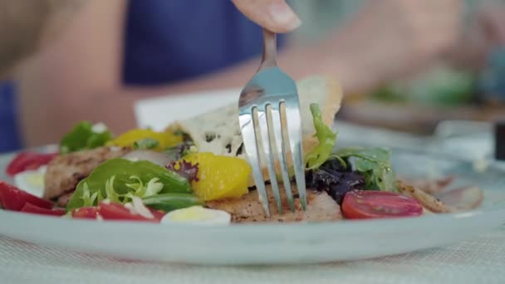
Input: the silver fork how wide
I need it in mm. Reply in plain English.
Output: The silver fork is approximately 25 mm in width.
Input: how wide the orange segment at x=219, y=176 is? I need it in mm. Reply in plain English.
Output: Side to side, the width of the orange segment at x=219, y=176 is about 18 mm.
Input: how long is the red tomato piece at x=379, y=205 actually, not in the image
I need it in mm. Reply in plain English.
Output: In real life, the red tomato piece at x=379, y=205 is about 32 mm long.
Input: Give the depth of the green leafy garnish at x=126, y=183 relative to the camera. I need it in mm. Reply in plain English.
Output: By my estimate, the green leafy garnish at x=126, y=183 is 406 mm from the camera.
